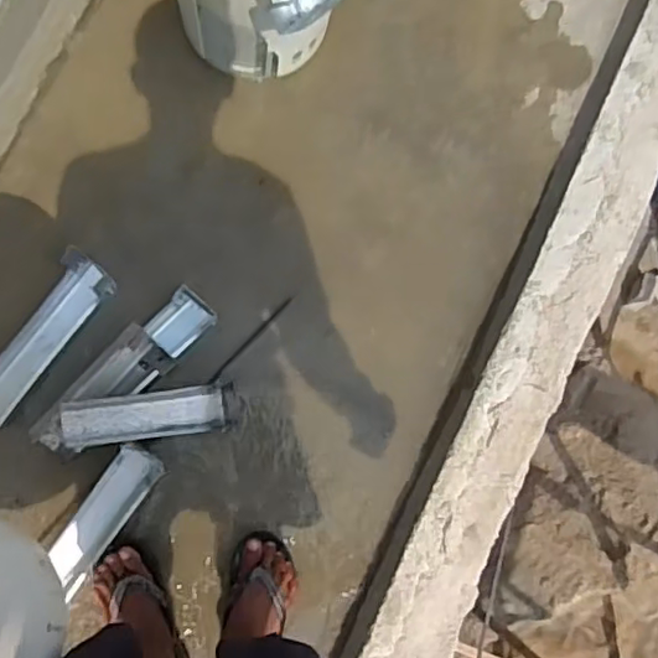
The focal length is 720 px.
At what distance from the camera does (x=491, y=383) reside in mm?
1221

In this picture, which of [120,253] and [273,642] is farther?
[120,253]

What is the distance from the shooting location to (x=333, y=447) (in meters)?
1.250

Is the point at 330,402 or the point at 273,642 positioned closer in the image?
the point at 273,642

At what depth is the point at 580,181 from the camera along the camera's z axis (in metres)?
1.282

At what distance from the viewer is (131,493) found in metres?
1.169

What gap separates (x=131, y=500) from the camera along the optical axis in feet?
3.839

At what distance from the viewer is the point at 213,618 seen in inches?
46.38

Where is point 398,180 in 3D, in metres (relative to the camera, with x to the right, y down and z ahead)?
(0.125, -0.271, 1.328)

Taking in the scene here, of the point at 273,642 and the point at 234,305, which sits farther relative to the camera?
the point at 234,305

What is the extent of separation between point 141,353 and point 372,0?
0.791 meters

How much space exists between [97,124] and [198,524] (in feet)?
2.344

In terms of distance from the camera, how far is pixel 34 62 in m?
1.212

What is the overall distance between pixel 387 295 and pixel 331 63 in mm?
466

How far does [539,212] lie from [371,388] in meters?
0.440

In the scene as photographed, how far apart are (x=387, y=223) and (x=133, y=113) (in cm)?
49.7

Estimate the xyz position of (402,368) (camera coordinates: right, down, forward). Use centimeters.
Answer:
(13.1, 7.3, 130.7)

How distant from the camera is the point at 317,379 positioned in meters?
1.257

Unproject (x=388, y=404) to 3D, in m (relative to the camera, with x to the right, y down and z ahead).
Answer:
(0.103, 0.133, 1.264)

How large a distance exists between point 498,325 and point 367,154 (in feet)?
1.285

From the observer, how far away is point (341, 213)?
4.368 feet
